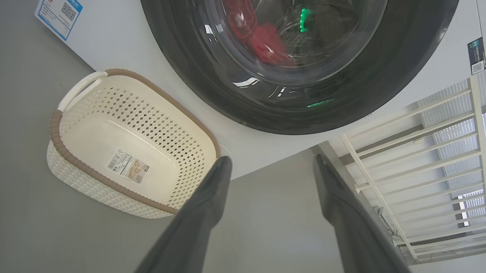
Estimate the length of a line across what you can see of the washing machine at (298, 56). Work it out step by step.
Actual span ≈ 45.8 cm
Opposite edges: (165, 56), (430, 56)
Apparent span = 430 - 165 = 265 px
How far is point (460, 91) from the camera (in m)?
1.221
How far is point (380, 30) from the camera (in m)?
0.336
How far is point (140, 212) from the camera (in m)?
0.401
